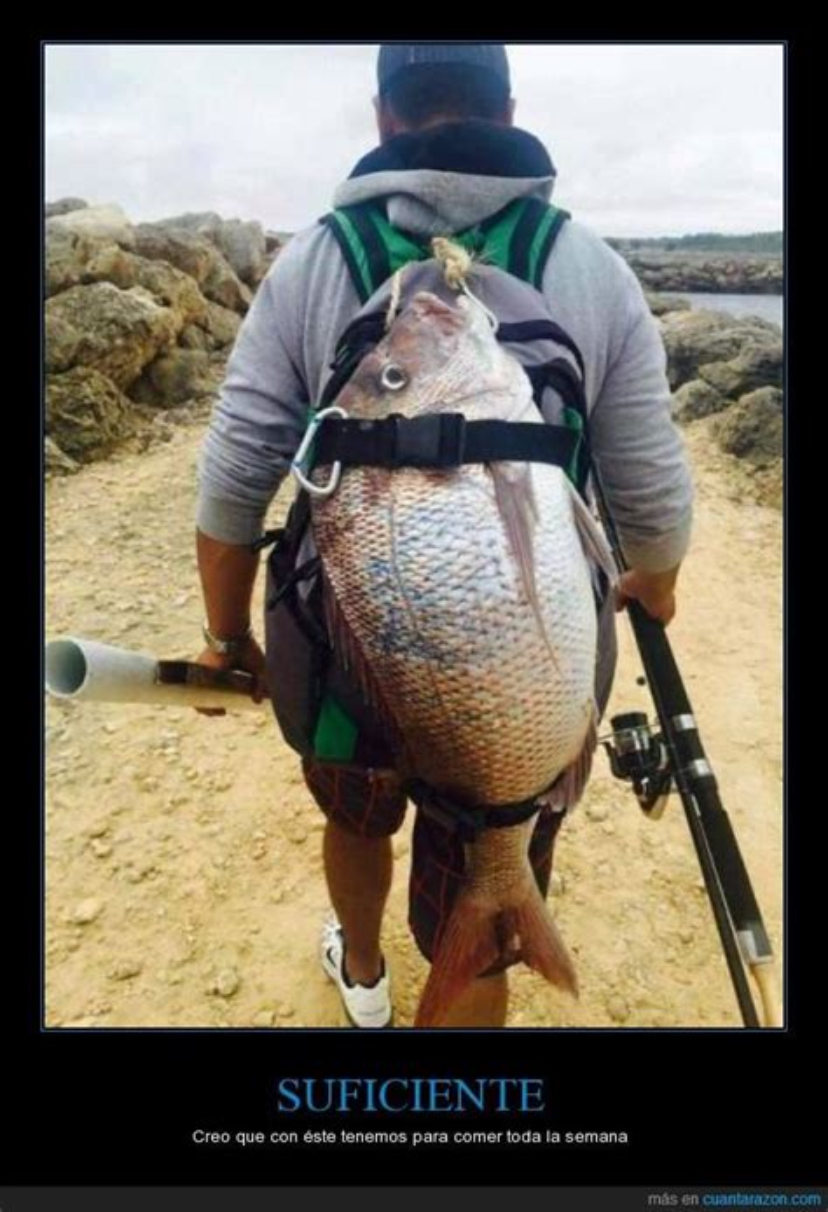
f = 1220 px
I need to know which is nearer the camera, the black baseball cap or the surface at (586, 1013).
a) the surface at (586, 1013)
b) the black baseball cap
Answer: b) the black baseball cap
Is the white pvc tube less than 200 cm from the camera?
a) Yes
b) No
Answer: a) Yes
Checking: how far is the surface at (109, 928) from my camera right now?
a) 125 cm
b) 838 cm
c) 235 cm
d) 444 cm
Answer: c) 235 cm
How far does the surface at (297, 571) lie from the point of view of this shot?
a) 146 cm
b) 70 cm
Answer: a) 146 cm
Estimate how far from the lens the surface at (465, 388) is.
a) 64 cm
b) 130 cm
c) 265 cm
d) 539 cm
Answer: b) 130 cm
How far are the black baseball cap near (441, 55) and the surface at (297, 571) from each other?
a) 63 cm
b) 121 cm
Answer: a) 63 cm
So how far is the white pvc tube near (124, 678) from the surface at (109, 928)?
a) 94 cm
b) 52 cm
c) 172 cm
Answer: a) 94 cm
